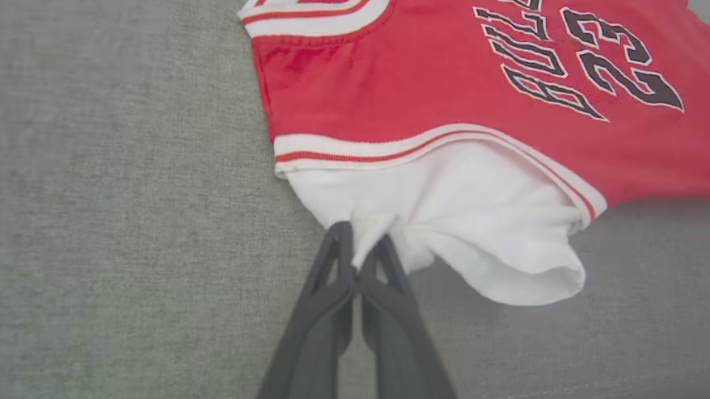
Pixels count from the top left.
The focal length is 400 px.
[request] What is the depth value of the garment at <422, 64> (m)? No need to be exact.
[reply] 0.23 meters.
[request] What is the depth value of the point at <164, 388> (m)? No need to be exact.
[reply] 0.14 meters.
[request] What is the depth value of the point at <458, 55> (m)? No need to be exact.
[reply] 0.24 meters.
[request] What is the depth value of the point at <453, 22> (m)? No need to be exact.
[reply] 0.26 meters.
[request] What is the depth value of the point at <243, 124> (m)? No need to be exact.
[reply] 0.19 meters.
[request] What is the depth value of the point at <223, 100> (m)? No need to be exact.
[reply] 0.19 meters.
